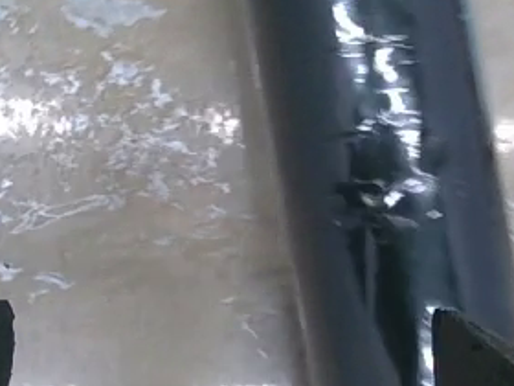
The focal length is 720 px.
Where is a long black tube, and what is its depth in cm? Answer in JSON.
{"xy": [364, 45], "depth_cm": 19.3}
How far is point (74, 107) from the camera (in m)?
0.241
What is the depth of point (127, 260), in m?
0.246
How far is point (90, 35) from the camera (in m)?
0.241
